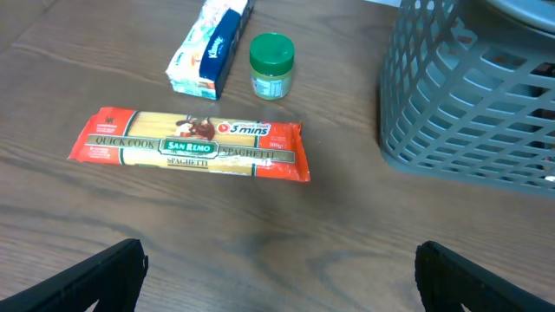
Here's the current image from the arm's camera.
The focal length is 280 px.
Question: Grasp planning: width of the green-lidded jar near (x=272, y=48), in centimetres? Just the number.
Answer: 6.1

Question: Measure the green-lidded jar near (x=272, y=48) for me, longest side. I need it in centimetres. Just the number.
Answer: 9.7

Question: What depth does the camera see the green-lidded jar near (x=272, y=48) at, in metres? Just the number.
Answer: 0.402

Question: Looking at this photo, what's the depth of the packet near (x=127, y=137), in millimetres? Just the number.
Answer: 382

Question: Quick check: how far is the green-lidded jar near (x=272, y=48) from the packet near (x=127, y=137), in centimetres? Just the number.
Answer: 23.6

